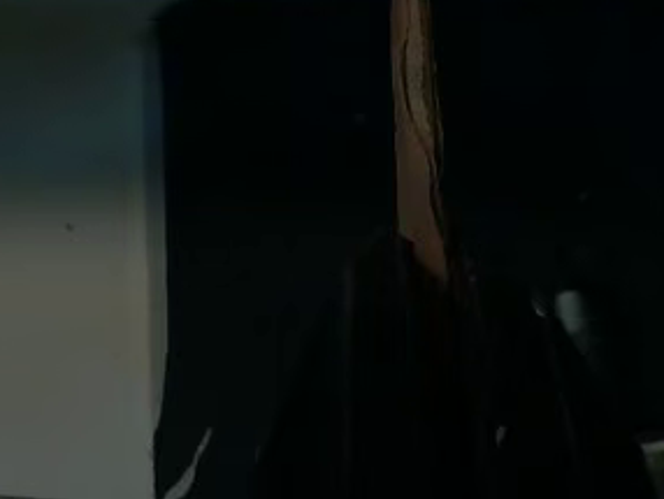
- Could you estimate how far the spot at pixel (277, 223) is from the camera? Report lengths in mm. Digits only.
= 714
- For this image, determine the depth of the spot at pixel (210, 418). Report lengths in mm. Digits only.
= 746
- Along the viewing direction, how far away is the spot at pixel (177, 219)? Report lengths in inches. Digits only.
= 28.9
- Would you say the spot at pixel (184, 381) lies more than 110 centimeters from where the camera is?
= No.
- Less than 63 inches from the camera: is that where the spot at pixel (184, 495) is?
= Yes.
